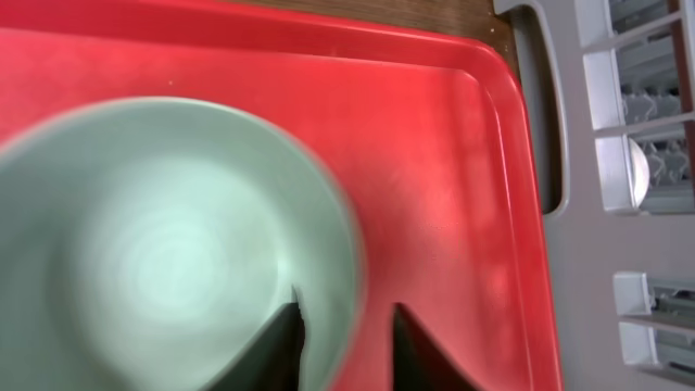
**how much further back is the spot at pixel <455, 176> compared to the spot at pixel <111, 209>
I need it in m. Tell me briefly.**
by 0.094 metres

**What's farther from the viewpoint: the spot at pixel <609, 150> or the spot at pixel <269, 218>? Answer in a sentence.**
The more distant is the spot at pixel <609, 150>.

**What is the distance between the spot at pixel <292, 176> and the spot at pixel <269, 218>, measured point to point (m)? Answer in a sentence.**
The distance is about 0.023 metres.

**How far into the scene is the spot at pixel <292, 176>, counting from the camera (m)? Answer in a sentence.**
It's roughly 0.168 metres from the lens.

**Could you figure out which of the spot at pixel <328, 207> and the spot at pixel <469, 77> is farther away? Tell me briefly.**
Looks like the spot at pixel <469, 77>.

**Tell me the distance between the spot at pixel <469, 77> and the spot at pixel <111, 209>. I need it in m. Answer in a sentence.**
They're about 0.218 metres apart.

